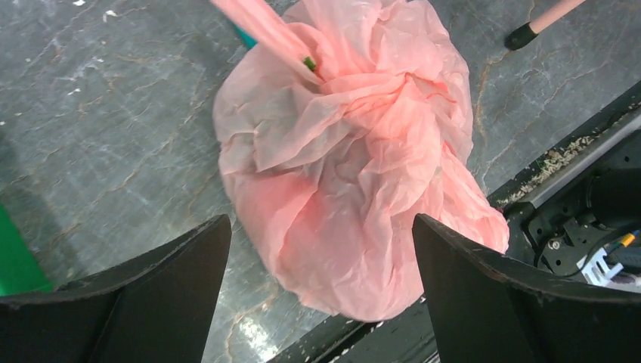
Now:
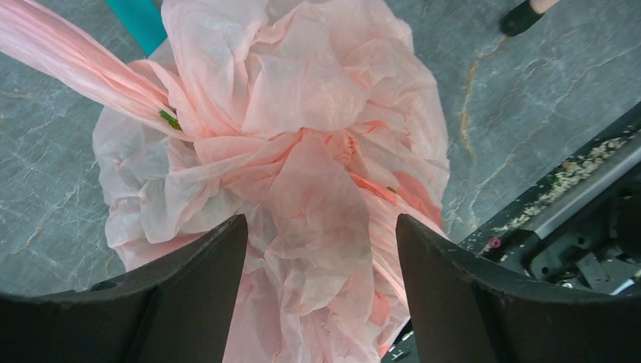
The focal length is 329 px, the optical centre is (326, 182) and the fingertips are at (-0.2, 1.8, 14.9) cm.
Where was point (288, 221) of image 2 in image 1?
[390, 141]
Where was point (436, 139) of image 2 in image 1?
[467, 113]
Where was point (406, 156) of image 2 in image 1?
[447, 123]
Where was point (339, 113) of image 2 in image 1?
[431, 68]
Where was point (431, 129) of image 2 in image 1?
[465, 105]
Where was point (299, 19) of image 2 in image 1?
[405, 7]
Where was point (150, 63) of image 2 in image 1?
[303, 24]
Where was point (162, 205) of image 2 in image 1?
[282, 133]
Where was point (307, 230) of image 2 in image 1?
[404, 147]
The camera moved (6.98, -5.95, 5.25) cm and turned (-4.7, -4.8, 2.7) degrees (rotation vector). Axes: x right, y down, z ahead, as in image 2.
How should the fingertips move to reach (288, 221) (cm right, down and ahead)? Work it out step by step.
Same point in image 1: (390, 141)
Lens distortion: small
Without the rotation = (390, 141) rotated by (4.7, 4.8, -2.7) degrees = (418, 108)
Shift in x = 418 − 288 = 130 px
Pixels from centre = 418 − 326 = 92 px
Depth = (focal length × move right − pixels from centre × move ahead) ÷ shift = (329 × 6.98 − 92 × 5.25) ÷ 130 = (2296.42 − 483) ÷ 130 = 1813.42 ÷ 130 = 13.9 cm
Right of the camera = (x − centre x) × depth ÷ focal length = (288 − 326) × 13.9 ÷ 329 = -1.6 cm
Down from the camera = (y − centre y) × depth ÷ focal length = (221 − 182) × 13.9 ÷ 329 = 1.6 cm
Offset = (right, down, depth) − fingertips = (-1.6, 1.6, 13.9) − (-0.2, 1.8, 14.9) = (-1.4, -0.2, -1.0) cm
Between the fingers? yes
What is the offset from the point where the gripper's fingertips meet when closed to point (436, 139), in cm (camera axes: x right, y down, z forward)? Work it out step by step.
Same point in image 1: (467, 113)
Lens distortion: small
Without the rotation = (467, 113) rotated by (4.7, 4.8, -2.7) degrees = (500, 73)
Shift in y = 73 − 139 = -66 px
Pixels from centre = 73 − 182 = -109 px
Depth = (focal length × move down − pixels from centre × move ahead) ÷ shift = (329 × (-5.95) − (-109) × 5.25) ÷ (-66) = (-1957.55 − (-572.25)) ÷ (-66) = -1385.3 ÷ (-66) = 21.0 cm
Right of the camera = (x − centre x) × depth ÷ focal length = (436 − 326) × 21.0 ÷ 329 = 7.0 cm
Down from the camera = (y − centre y) × depth ÷ focal length = (139 − 182) × 21.0 ÷ 329 = -2.7 cm
Offset = (right, down, depth) − fingertips = (7.0, -2.7, 21.0) − (-0.2, 1.8, 14.9) = (7.2, -4.5, 6.1) cm
Between the fingers? no
